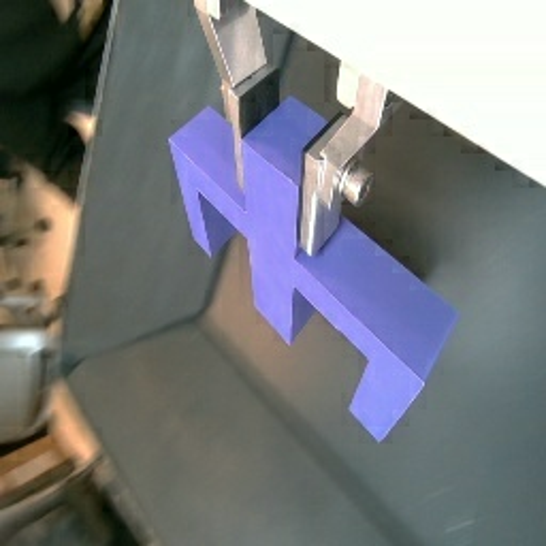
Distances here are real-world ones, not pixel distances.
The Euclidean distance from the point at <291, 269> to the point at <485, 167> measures 298 mm.
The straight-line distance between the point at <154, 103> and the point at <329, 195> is 394 mm.
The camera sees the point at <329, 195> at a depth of 113 mm.
